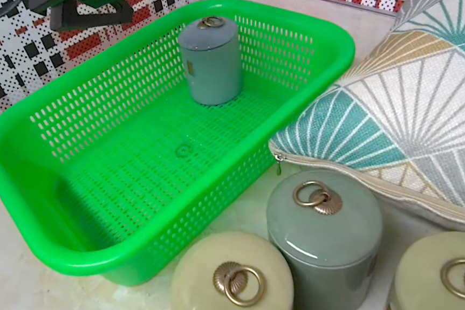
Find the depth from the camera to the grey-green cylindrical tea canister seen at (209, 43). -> 45.2 cm.
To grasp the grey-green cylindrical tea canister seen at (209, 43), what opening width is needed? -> 7.5 cm.
